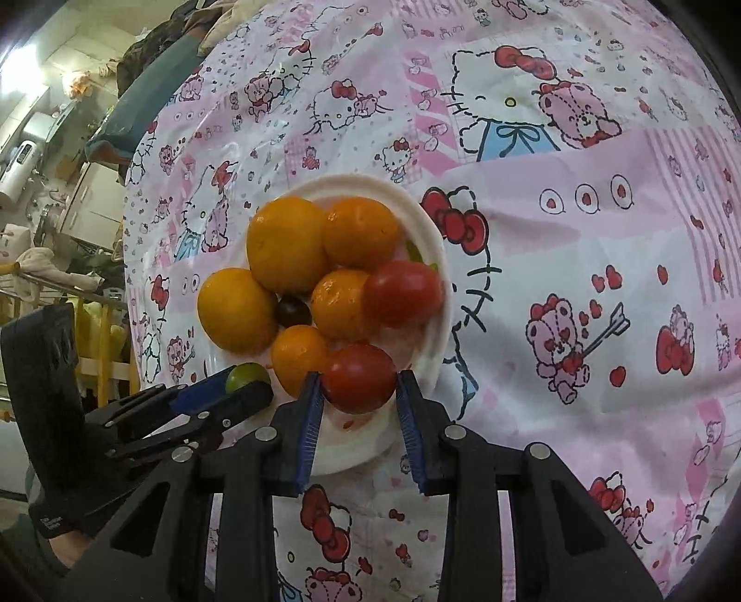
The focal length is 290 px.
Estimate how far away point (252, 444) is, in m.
0.073
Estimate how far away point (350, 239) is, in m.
0.147
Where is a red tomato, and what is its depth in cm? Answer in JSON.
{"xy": [359, 381], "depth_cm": 11.0}
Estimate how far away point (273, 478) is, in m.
0.065
